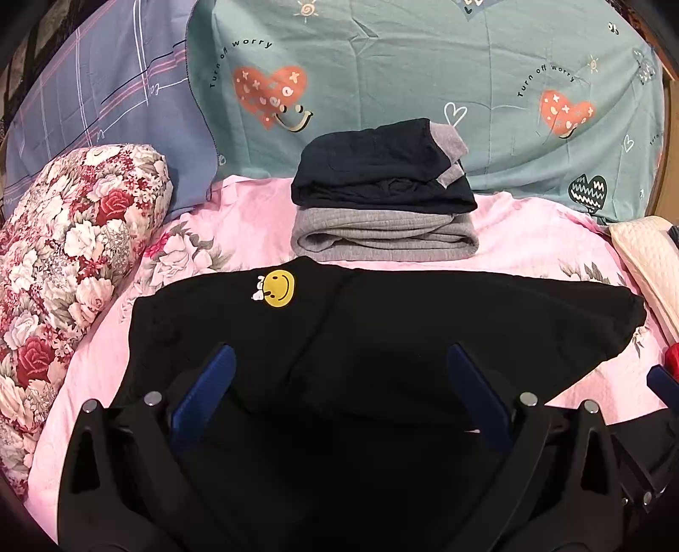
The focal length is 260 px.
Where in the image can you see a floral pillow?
[72, 255]

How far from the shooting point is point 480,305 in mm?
267

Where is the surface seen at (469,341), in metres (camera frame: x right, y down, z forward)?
(0.136, 0.074, 0.241)

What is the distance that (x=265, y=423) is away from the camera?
0.185 metres

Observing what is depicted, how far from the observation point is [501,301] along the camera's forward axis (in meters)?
0.266

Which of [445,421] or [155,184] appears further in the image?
[155,184]

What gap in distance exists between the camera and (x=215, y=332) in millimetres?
240

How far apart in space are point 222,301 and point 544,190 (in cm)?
62.9

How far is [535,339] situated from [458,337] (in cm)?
10.2

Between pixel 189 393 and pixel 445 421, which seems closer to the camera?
pixel 189 393

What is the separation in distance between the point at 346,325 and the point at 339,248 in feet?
0.386

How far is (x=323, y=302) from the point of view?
0.264m

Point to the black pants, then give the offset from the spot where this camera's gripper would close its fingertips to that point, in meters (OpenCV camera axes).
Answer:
[382, 340], offset (0.043, 0.035, 0.117)

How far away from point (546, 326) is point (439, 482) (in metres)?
0.219

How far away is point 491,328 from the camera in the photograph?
246mm

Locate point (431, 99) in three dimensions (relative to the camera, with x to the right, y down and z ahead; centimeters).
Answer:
(15.9, -29.2, 36.0)

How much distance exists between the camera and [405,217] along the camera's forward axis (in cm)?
30.3

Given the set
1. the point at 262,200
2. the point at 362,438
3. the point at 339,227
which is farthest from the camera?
the point at 262,200

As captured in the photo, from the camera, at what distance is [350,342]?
0.246 m
